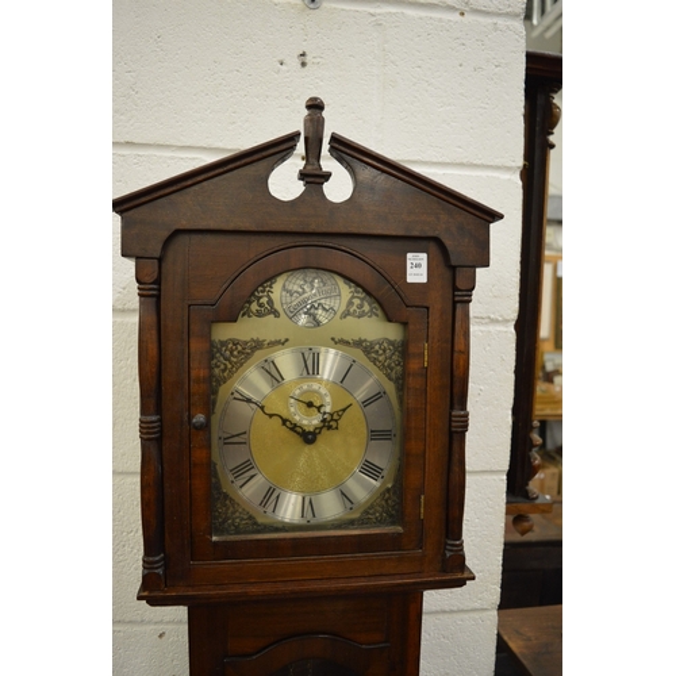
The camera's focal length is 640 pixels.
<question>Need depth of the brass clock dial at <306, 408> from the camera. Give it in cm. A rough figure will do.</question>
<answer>83</answer>
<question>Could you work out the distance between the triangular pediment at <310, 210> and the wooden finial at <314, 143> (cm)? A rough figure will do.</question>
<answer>9</answer>
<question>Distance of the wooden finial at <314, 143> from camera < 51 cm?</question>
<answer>No.</answer>
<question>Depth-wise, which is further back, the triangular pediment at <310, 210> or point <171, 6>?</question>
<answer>point <171, 6></answer>
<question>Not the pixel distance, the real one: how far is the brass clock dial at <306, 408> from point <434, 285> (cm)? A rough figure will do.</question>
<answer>23</answer>
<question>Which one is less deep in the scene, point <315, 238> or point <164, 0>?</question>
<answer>point <315, 238></answer>
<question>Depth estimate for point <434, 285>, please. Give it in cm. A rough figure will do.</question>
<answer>83</answer>
